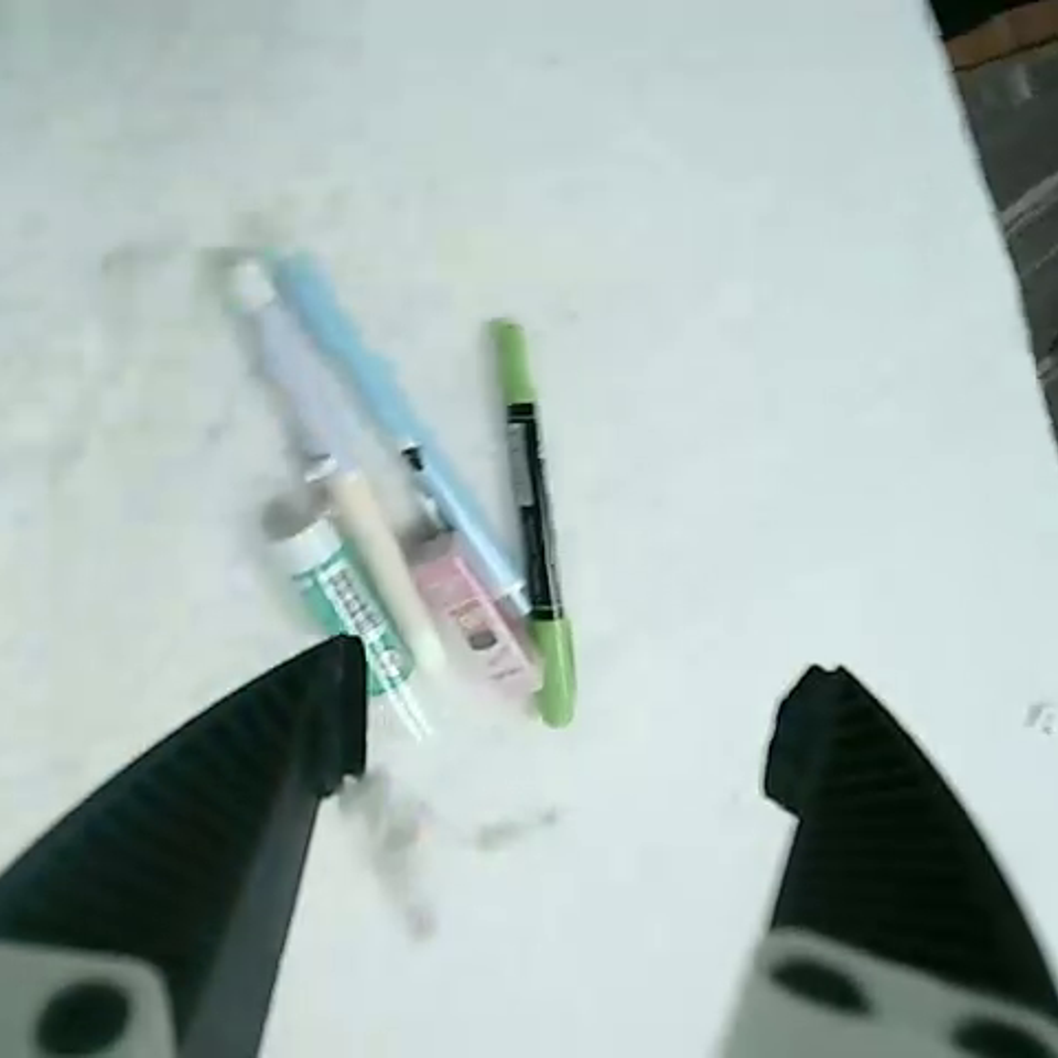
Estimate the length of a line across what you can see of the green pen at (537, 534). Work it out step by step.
True span ≈ 14.4 cm
Endpoints: (511, 323), (561, 725)
Apparent span = √((561 − 511)² + (725 − 323)²) = 405 px
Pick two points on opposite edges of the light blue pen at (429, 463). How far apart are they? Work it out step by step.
True span ≈ 14.5 cm
Endpoints: (281, 254), (530, 605)
Apparent span = √((530 − 281)² + (605 − 254)²) = 430 px
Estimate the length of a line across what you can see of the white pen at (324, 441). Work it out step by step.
True span ≈ 14.3 cm
Endpoints: (244, 262), (424, 666)
Apparent span = √((424 − 244)² + (666 − 262)²) = 442 px
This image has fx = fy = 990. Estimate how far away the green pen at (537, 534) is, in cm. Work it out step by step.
Depth = focal length × true span ÷ apparent span = 990 × 14.4 ÷ 405 = 35.2 cm
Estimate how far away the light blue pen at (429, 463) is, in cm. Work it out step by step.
Depth = focal length × true span ÷ apparent span = 990 × 14.5 ÷ 430 = 33.4 cm
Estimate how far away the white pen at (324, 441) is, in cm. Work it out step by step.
Depth = focal length × true span ÷ apparent span = 990 × 14.3 ÷ 442 = 32.0 cm
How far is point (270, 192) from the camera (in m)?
0.30
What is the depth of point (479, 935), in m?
0.36
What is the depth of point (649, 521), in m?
0.38
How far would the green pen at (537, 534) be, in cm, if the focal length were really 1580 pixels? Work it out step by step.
Depth = focal length × true span ÷ apparent span = 1580 × 14.4 ÷ 405 = 56.2 cm
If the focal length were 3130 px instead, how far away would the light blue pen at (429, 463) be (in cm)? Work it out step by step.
Depth = focal length × true span ÷ apparent span = 3130 × 14.5 ÷ 430 = 105.5 cm
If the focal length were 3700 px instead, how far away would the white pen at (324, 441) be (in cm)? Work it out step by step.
Depth = focal length × true span ÷ apparent span = 3700 × 14.3 ÷ 442 = 119.7 cm
